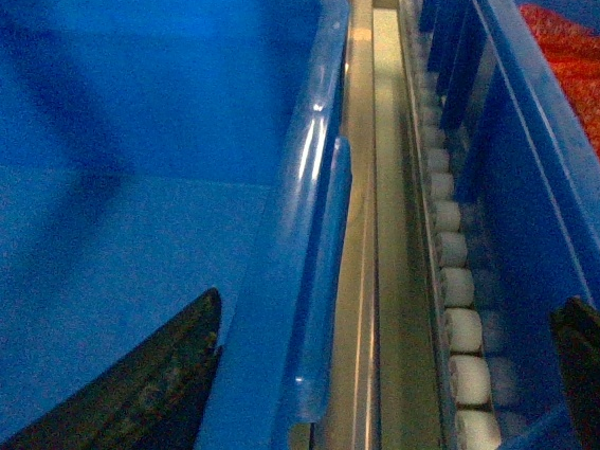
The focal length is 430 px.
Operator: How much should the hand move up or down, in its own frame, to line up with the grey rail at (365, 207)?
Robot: The gripper should go 3.9 in down.
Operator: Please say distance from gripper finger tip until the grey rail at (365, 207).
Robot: The grey rail at (365, 207) is 9.2 in away.
